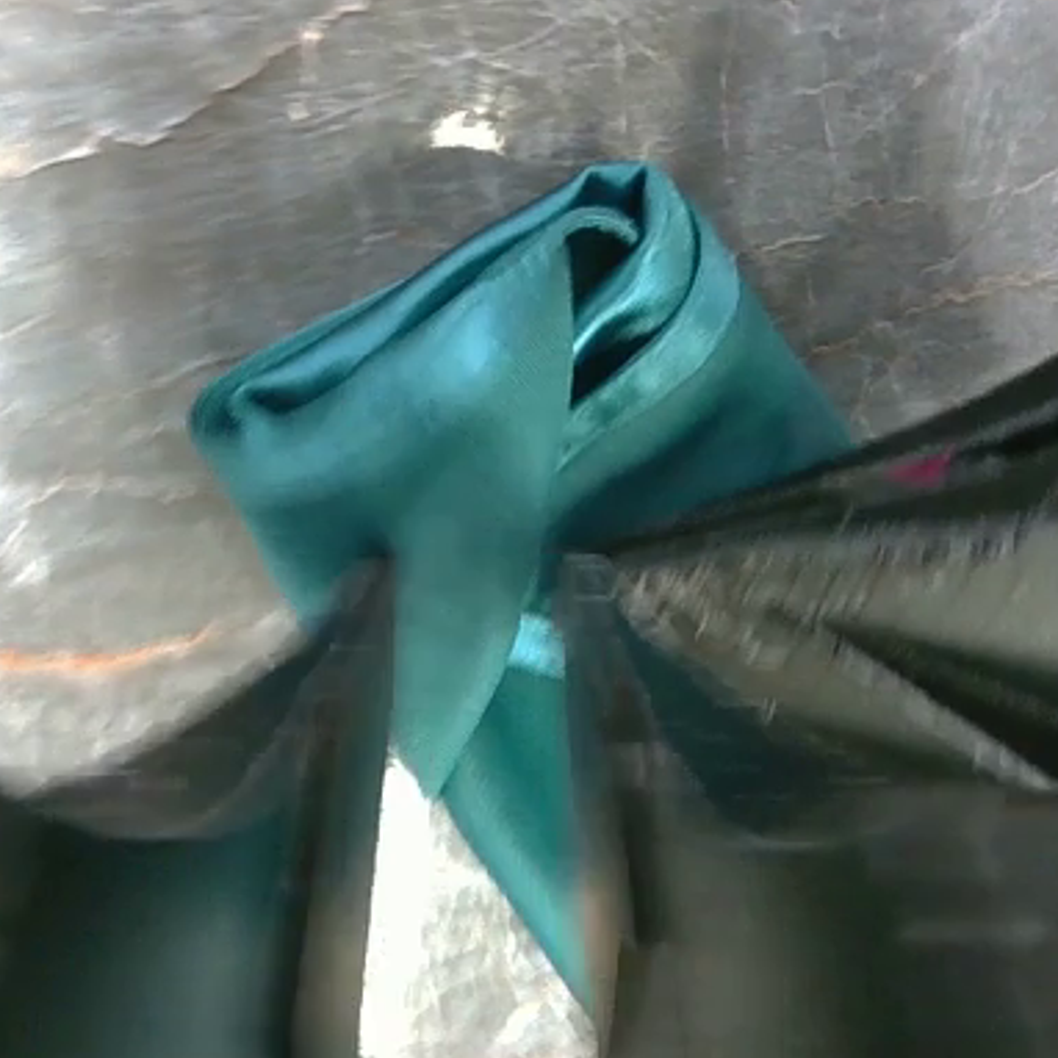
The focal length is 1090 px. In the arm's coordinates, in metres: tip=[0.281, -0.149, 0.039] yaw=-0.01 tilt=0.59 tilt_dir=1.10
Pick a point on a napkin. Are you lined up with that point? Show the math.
Napkin: pixel (447, 402)
Going straight down, the gripper lands at: (476, 581)
Gap right in the picture: about -0.003 m
Gap up in the picture: about 0.026 m
Picture right, in the arm's axes = (cos(yaw), sin(yaw)) = (cos(-0.01), sin(-0.01)) = (1.000, -0.010)
Picture up, in the arm's axes = (-sin(yaw), cos(yaw)) = (0.010, 1.000)
Move = gap right * picture right + gap up * picture up = -0.003 * (1.000, -0.010) + 0.026 * (0.010, 1.000) = (-0.003, 0.026) m
Target = tip + move = (0.281, -0.149) + (-0.003, 0.026) = (0.278, -0.123) m
Length of the move = sqrt((-0.003)^2 + 0.026^2) = 0.026 m
Lined up (within 0.02 m)? 0.026 >= 0.02, so no
